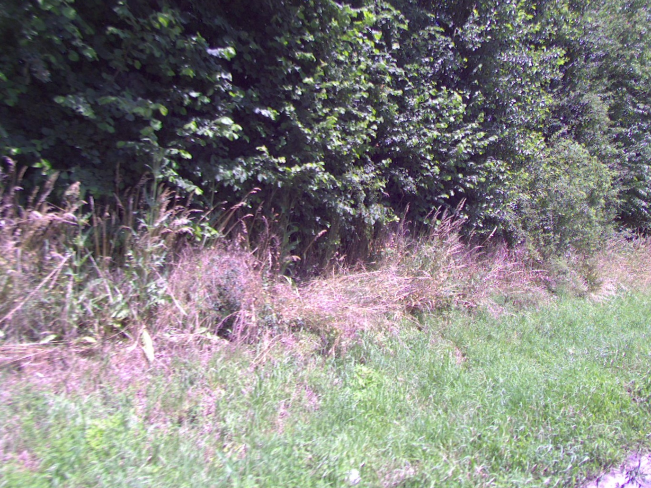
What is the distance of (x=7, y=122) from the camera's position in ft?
13.6

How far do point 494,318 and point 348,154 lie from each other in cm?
330

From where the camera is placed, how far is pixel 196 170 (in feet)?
16.3

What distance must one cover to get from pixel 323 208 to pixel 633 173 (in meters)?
12.8

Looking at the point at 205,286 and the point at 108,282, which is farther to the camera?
the point at 205,286

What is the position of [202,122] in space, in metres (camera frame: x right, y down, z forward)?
(-1.24, -1.18, 4.76)

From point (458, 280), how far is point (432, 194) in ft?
5.59

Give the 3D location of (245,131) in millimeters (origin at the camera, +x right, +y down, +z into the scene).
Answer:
(-879, -1181, 5125)

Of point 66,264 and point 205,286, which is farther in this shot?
point 205,286

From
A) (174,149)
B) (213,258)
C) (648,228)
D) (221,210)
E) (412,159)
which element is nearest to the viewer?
(174,149)

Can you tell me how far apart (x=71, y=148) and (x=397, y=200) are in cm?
491

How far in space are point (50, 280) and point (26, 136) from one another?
138cm

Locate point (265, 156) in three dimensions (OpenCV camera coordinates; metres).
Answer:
(-0.65, -0.92, 5.15)

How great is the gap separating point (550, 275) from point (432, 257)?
3.75 m

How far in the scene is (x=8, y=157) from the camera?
4344 mm

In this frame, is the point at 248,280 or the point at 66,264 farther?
the point at 248,280

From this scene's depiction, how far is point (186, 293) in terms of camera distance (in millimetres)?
4605

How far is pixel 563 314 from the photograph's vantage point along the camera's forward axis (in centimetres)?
821

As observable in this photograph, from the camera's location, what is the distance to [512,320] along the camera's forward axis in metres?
7.12

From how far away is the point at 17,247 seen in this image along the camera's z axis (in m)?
4.11

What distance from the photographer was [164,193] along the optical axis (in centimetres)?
506

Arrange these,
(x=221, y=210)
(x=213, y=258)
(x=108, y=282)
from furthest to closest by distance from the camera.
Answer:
(x=221, y=210), (x=213, y=258), (x=108, y=282)

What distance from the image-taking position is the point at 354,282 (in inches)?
250
